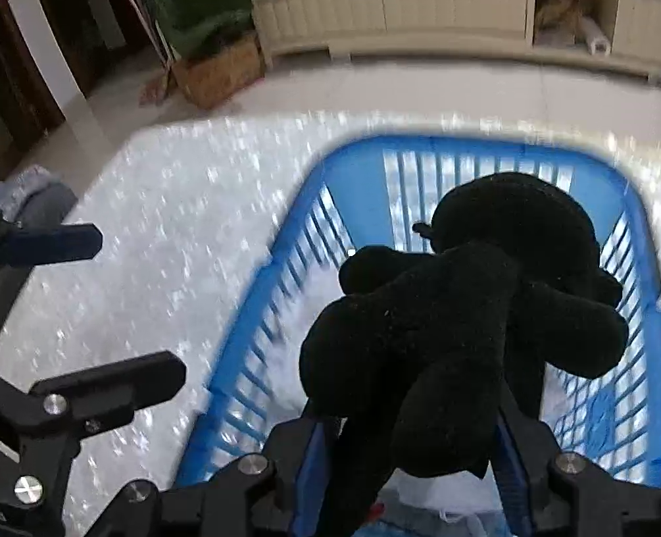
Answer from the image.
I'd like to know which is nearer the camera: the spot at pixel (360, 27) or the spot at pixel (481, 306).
Pretty sure it's the spot at pixel (481, 306).

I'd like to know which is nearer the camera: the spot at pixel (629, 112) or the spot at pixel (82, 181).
Pretty sure it's the spot at pixel (629, 112).

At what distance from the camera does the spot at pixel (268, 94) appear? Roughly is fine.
That's 1.5 m.

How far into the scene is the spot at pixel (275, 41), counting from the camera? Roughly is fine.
Somewhere near 1.5 m.

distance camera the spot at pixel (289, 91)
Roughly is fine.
It's roughly 1.5 m from the lens.

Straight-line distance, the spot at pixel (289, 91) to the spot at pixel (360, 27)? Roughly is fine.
~0.4 m

